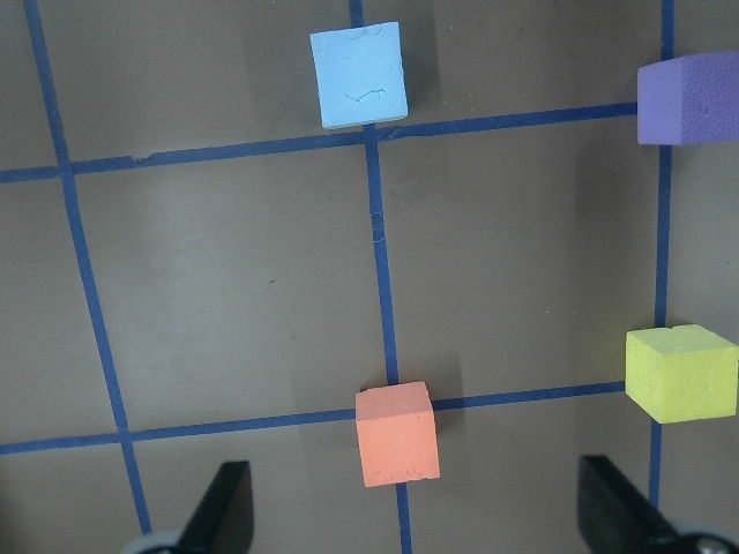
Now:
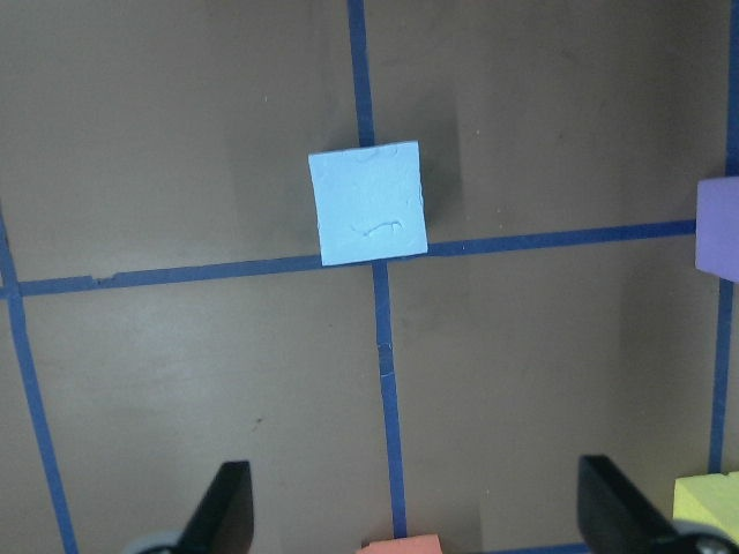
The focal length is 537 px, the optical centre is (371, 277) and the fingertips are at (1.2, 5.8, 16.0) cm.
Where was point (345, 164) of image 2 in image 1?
[340, 41]
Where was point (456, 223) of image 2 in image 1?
[434, 106]
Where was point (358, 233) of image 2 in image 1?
[351, 99]
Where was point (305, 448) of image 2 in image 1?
[311, 305]
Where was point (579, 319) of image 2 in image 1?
[540, 189]
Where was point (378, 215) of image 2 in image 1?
[367, 84]
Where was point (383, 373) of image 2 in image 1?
[376, 239]
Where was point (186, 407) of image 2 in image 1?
[211, 270]
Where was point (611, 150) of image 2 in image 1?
[564, 42]
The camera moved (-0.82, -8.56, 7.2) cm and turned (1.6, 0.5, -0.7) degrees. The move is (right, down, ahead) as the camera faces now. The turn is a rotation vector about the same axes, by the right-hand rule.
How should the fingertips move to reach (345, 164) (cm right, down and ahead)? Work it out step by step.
Match in image 1: (340, 41)
Lens distortion: small
With the camera's turn undone = (340, 41) rotated by (-1.6, -0.5, 0.7) degrees = (338, 58)
Disparity in y = 58 - 164 = -106 px
Pixels from centre = 58 - 277 = -219 px
Depth = (focal length * move down - pixels from centre * move ahead) / disparity = (537 * (-8.56) - (-219) * 7.2) / (-106) = (-4596.72 - (-1576.8)) / (-106) = -3019.92 / (-106) = 28.5 cm
Right of the camera = (x - centre x) * depth / focal length = (345 - 371) * 28.5 / 537 = -1.4 cm
Down from the camera = (y - centre y) * depth / focal length = (164 - 277) * 28.5 / 537 = -6.0 cm
From the fingertips = (right, down, depth) - fingertips = (-1.4, -6.0, 28.5) - (1.2, 5.8, 16.0) = (-2.6, -11.8, 12.5) cm
Between the fingers? no
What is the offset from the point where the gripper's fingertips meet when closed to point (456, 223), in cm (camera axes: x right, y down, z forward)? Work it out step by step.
Match in image 1: (434, 106)
Lens distortion: small
With the camera's turn undone = (434, 106) rotated by (-1.6, -0.5, 0.7) degrees = (431, 123)
Disparity in y = 123 - 223 = -100 px
Pixels from centre = 123 - 277 = -154 px
Depth = (focal length * move down - pixels from centre * move ahead) / disparity = (537 * (-8.56) - (-154) * 7.2) / (-100) = (-4596.72 - (-1108.8)) / (-100) = -3487.92 / (-100) = 34.9 cm
Right of the camera = (x - centre x) * depth / focal length = (456 - 371) * 34.9 / 537 = 5.5 cm
Down from the camera = (y - centre y) * depth / focal length = (223 - 277) * 34.9 / 537 = -3.5 cm
From the fingertips = (right, down, depth) - fingertips = (5.5, -3.5, 34.9) - (1.2, 5.8, 16.0) = (4.3, -9.3, 18.9) cm
Between the fingers? no
